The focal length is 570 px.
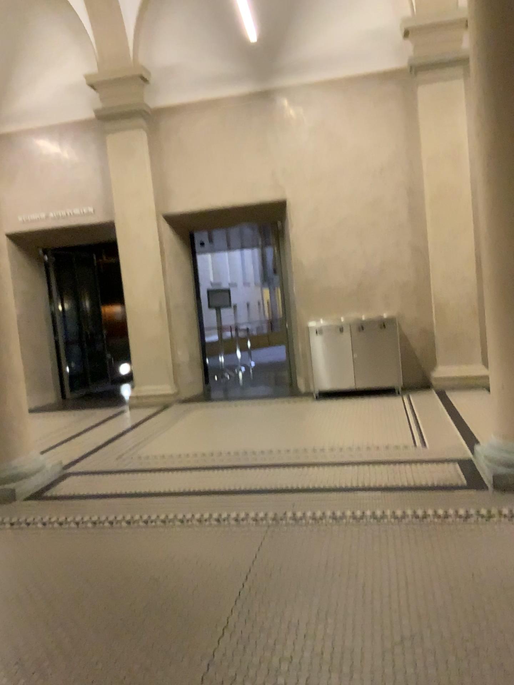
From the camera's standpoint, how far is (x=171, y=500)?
4215 millimetres

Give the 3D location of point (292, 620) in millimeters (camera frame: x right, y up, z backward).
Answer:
(159, -1261, -2525)

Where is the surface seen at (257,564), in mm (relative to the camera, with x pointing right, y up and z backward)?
(6, -1238, -3086)

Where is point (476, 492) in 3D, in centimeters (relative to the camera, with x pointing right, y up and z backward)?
(148, -105, -384)

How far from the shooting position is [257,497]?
4117 mm

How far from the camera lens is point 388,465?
179 inches

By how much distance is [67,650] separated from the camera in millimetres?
2459

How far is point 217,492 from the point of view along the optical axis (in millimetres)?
4316

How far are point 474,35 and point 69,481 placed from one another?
452 centimetres

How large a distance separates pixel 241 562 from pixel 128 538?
0.87 meters

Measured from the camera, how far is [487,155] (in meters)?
3.84

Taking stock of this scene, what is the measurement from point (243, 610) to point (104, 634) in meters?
0.63

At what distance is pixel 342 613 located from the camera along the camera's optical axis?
100 inches

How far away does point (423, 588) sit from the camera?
8.79 feet

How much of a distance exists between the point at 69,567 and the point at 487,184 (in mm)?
3570

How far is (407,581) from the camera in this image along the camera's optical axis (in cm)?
277
